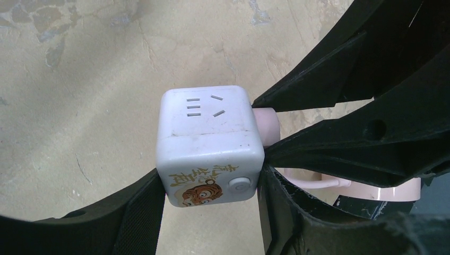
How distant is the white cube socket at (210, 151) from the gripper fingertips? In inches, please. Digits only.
1.5
